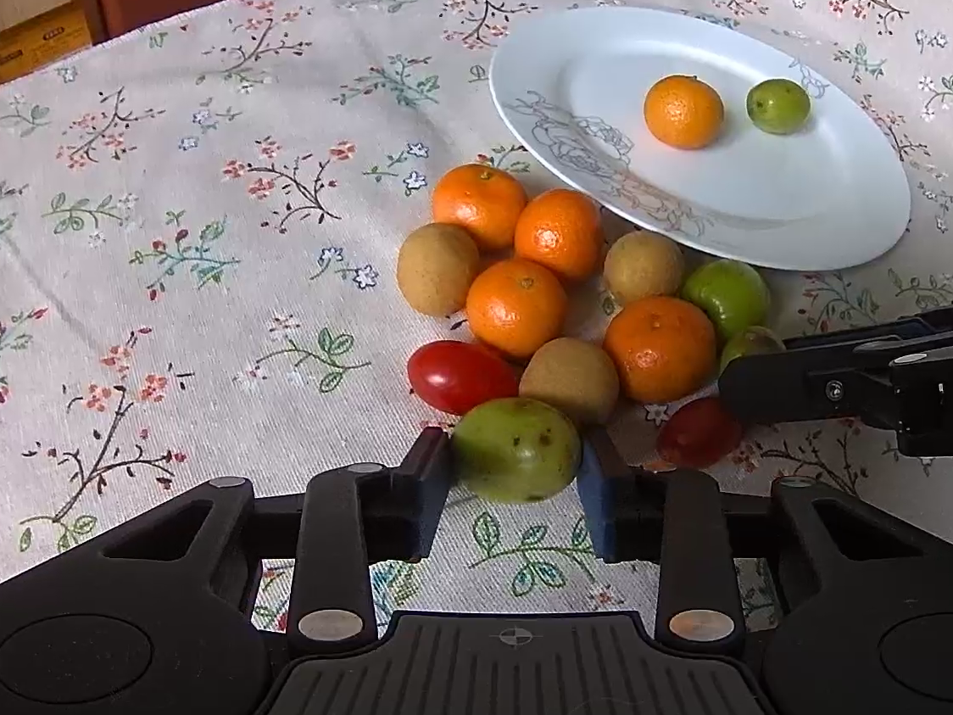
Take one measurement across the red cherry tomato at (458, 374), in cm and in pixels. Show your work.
Real span ≈ 2.6 cm
Opposite edges: (414, 390), (502, 359)
Span in the image = √((502 − 414)² + (390 − 359)²) = 93 px
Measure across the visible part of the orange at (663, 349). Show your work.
Real span ≈ 3.1 cm
Opposite edges: (640, 300), (685, 396)
Span in the image = √((685 − 640)² + (396 − 300)²) = 106 px
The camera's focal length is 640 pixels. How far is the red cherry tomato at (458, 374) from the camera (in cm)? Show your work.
Depth = focal length × real span / span in the image = 640 × 2.6 / 93 = 17.9 cm
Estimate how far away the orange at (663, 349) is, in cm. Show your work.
Depth = focal length × real span / span in the image = 640 × 3.1 / 106 = 18.7 cm
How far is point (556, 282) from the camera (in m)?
0.191
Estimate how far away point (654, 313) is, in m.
0.183
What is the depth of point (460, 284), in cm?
19.1
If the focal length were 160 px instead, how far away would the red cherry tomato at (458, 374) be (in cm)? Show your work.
Depth = focal length × real span / span in the image = 160 × 2.6 / 93 = 4.5 cm
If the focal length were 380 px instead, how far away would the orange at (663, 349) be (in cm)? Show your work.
Depth = focal length × real span / span in the image = 380 × 3.1 / 106 = 11.1 cm
